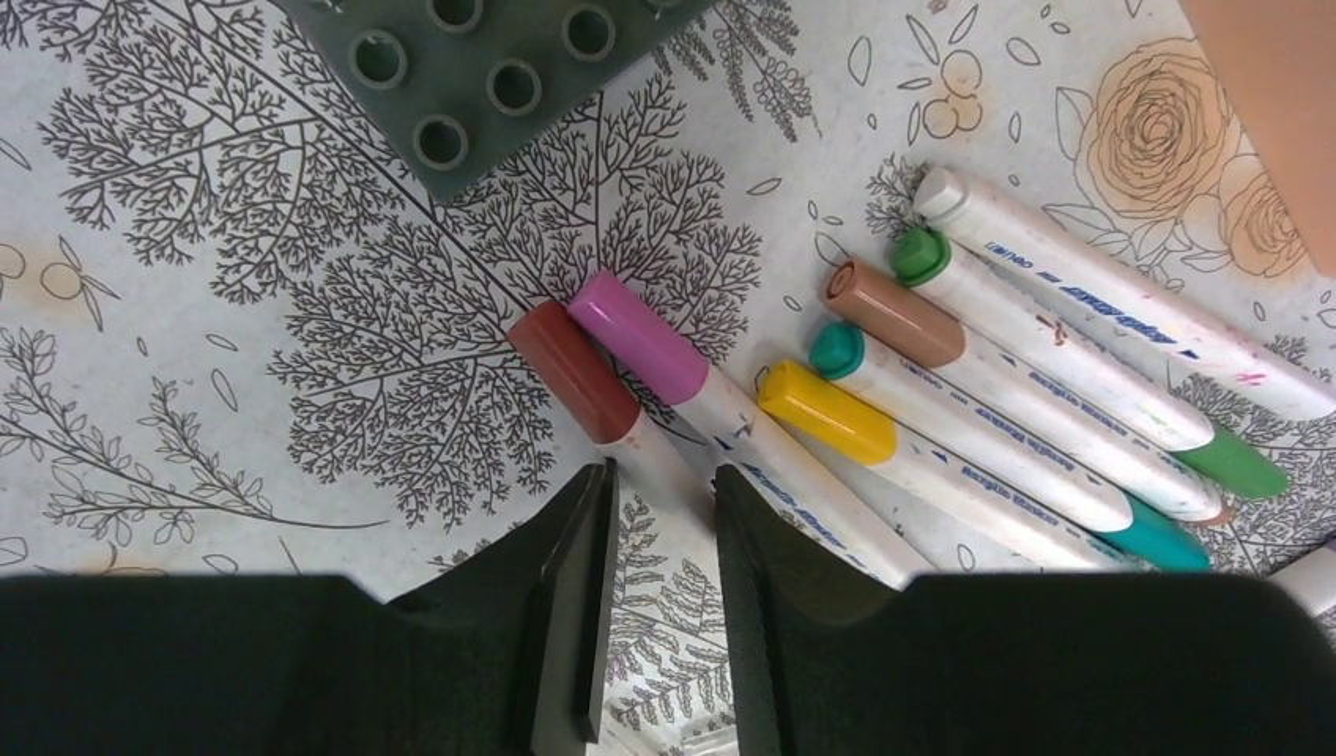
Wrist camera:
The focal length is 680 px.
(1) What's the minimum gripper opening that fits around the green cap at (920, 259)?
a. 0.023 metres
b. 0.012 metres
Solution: b. 0.012 metres
